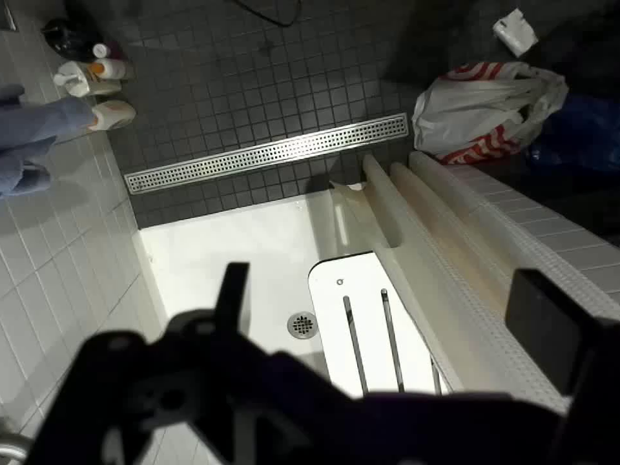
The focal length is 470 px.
What's the distance from my viewpoint to the surface at x=232, y=397?
0.09 metres.
Which is the far one, the surface at x=376, y=288 or the surface at x=230, y=125?
The surface at x=230, y=125.
Work out how far the surface at x=161, y=350 is from the camera's viewpoint.
0.11 metres.
What's nearer the camera in this picture, the surface at x=592, y=163 or the surface at x=2, y=179?
The surface at x=2, y=179.
Find the distance between the surface at x=2, y=179 and the surface at x=592, y=163.
1.56 metres.
How far does the surface at x=327, y=248 lie from the point of view of this shot?
1.75 metres.
How far is the surface at x=327, y=248 to the surface at x=232, y=397?
1.66 metres.
So how far is the surface at x=161, y=350 from the surface at x=230, y=125?
1.54 metres.
